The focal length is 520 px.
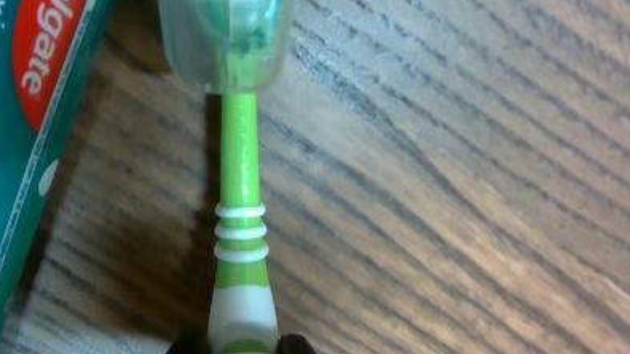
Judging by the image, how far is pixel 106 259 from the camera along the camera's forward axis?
90 millimetres

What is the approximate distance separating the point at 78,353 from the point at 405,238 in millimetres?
67

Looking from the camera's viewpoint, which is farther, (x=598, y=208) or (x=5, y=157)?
(x=598, y=208)

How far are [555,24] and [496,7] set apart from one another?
0.042 ft

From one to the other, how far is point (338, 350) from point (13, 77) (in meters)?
0.081

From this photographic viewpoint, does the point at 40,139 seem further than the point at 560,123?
No

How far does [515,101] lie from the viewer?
10.5cm

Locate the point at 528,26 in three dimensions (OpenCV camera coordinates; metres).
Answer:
(0.039, -0.028, 0.101)

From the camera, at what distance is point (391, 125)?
9.9 cm

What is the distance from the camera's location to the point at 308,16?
0.089 meters

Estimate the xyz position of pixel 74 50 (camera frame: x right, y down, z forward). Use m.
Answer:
(-0.032, -0.017, 0.066)

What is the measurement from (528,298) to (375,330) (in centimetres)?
3.5

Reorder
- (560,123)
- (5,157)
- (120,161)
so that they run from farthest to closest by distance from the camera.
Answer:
(560,123) > (120,161) > (5,157)

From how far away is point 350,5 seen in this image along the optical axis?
0.297 ft

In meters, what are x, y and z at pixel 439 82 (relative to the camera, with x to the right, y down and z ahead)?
(0.022, -0.018, 0.099)

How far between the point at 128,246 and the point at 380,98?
0.053m

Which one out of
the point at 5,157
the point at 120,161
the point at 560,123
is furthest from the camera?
the point at 560,123

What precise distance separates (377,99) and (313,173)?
18 millimetres

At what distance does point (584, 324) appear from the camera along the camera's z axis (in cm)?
12.6

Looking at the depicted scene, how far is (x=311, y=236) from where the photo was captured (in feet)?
0.329

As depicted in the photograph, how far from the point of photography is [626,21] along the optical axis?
10.7 centimetres

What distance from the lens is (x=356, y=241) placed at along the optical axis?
0.339 ft
